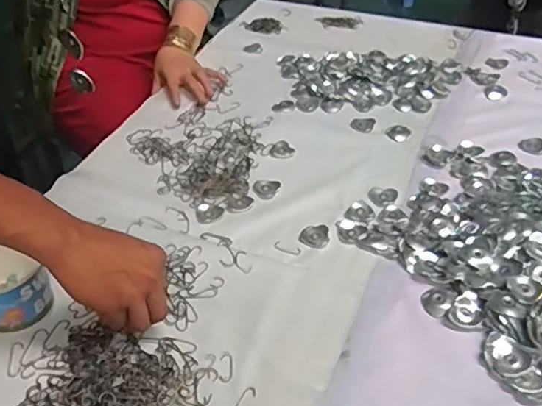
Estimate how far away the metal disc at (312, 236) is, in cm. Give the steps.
Edges: (298, 238), (329, 238)
Actual size ~ 3.9 cm
Size in pixels = 329 - 298 = 31 px
Focal length ~ 560 px
Distance from the camera = focal length * actual size / size in pixels = 560 * 3.9 / 31 = 70.5 cm
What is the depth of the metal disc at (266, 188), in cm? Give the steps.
Edges: (252, 187), (280, 187)
Actual size ~ 3.8 cm
Size in pixels = 280 - 252 = 28 px
Distance from the camera = focal length * actual size / size in pixels = 560 * 3.8 / 28 = 76.0 cm
